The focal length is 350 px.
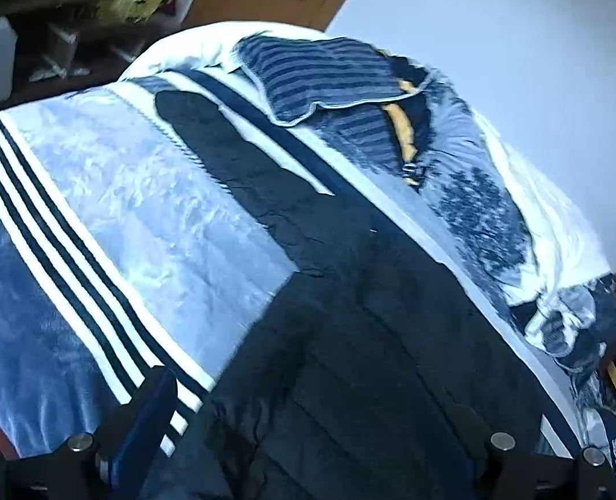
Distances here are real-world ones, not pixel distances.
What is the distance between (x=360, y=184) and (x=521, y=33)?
1583 mm

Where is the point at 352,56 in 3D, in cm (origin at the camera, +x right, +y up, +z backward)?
(13.2, 55.1, -89.1)

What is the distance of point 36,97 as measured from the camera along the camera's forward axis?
944 mm

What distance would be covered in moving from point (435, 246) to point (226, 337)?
619mm

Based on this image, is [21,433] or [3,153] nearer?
[21,433]

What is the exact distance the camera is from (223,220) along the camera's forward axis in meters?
0.48

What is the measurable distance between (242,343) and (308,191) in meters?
0.35

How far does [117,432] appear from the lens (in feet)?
0.22

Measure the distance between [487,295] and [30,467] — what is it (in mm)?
962

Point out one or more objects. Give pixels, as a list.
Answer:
- cluttered dark wooden shelf (0, 15)
- dark navy quilted puffer jacket (345, 398)

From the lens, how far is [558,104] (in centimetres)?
148.6

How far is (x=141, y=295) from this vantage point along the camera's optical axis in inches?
13.41

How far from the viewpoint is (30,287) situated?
0.866ft

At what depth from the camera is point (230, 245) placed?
0.46 m

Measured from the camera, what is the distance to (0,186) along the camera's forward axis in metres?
0.30

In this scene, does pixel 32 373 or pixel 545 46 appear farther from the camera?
pixel 545 46

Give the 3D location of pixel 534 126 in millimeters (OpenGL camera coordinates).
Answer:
(1287, 718, -1609)

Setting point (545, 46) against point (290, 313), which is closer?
point (290, 313)
